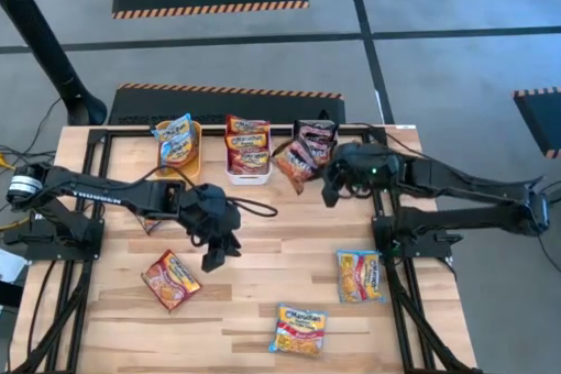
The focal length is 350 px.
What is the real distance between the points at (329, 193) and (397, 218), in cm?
27.1
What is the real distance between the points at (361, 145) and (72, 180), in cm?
65.0
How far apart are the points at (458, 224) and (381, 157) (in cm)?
30.6
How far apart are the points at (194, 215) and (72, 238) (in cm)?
38.9
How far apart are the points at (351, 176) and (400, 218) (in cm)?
23.1
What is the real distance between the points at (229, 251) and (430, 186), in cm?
44.3
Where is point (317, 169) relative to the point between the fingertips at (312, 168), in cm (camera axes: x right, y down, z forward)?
0.5, 0.4, -2.4
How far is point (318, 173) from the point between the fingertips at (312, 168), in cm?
2.9
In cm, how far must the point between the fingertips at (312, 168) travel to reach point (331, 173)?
7.4
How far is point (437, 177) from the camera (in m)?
0.703
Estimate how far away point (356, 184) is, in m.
0.795
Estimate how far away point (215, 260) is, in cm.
71.9
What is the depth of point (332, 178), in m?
0.820
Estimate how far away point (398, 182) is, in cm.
70.5
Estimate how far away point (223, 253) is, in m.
0.732
